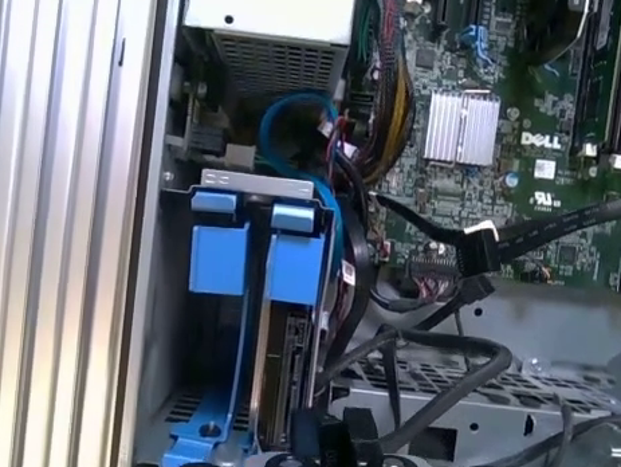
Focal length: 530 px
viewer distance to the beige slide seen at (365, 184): not in the image
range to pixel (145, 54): 365 millimeters
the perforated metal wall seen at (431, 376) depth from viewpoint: 316 millimeters
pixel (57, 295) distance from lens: 357 millimeters
